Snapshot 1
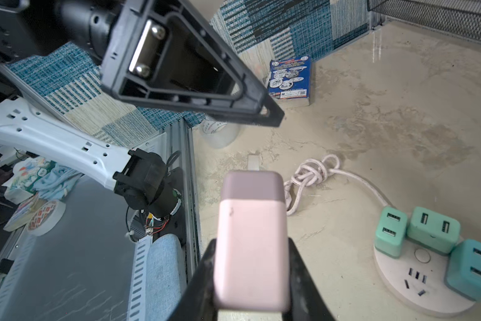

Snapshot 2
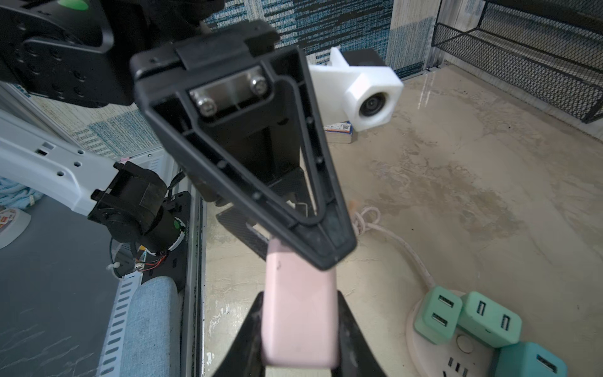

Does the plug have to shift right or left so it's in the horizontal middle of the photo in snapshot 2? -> left
